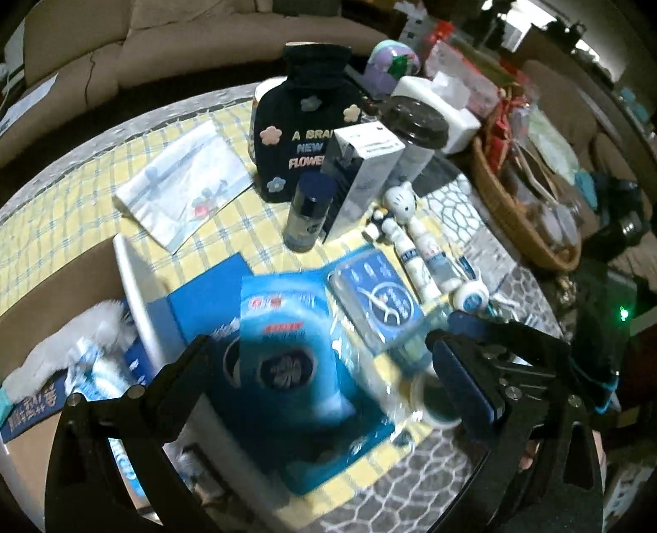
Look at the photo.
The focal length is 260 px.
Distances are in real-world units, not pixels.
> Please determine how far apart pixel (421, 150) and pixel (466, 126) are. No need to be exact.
About 0.23 metres
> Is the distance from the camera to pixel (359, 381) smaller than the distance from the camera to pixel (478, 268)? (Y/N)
Y
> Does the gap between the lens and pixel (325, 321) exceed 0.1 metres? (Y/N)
Y
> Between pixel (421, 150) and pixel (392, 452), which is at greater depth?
Pixel (421, 150)
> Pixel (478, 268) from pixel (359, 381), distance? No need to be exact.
About 0.26 metres
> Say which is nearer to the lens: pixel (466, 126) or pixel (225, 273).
Pixel (225, 273)
